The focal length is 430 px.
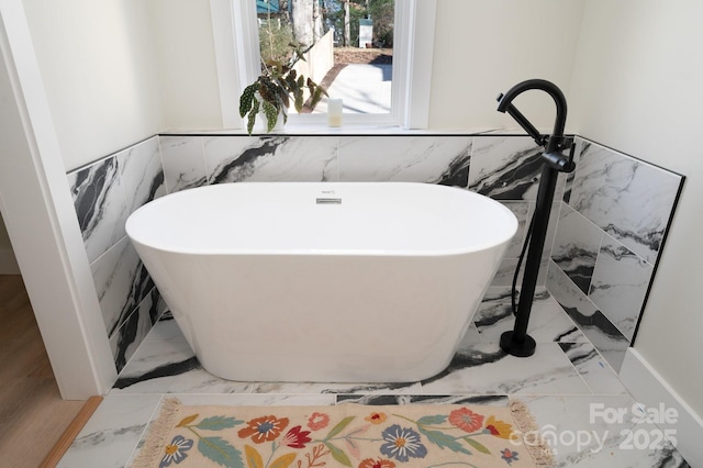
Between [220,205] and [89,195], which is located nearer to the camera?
[89,195]

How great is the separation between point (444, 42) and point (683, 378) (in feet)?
5.42

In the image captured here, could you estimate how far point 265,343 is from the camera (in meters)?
1.59

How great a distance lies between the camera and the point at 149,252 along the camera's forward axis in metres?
1.40

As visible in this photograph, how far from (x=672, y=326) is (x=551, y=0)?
4.89 ft

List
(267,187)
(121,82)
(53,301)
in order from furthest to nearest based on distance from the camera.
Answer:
(267,187) > (121,82) > (53,301)

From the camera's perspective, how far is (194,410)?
156cm

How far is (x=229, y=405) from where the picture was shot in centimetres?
158

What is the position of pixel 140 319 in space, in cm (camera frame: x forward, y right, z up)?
(192, -94, -38)

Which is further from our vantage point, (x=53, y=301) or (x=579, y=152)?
(x=579, y=152)

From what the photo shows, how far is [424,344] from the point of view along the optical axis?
1586mm

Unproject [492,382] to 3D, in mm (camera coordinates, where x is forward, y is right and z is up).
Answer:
(1693, 553, -583)

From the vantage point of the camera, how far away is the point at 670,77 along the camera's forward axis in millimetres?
1445

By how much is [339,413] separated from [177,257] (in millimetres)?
780

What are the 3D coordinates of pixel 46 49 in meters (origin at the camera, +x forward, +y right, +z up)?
(1.35, -0.95, 0.57)

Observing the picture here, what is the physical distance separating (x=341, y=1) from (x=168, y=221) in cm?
141

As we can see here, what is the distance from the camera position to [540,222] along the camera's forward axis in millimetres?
1670

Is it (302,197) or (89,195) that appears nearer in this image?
(89,195)

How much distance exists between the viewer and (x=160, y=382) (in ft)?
5.54

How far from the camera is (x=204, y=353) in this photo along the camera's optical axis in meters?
1.67

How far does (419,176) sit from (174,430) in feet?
5.01

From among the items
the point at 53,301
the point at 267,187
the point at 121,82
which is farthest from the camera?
the point at 267,187

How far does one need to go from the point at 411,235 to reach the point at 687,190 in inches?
43.2
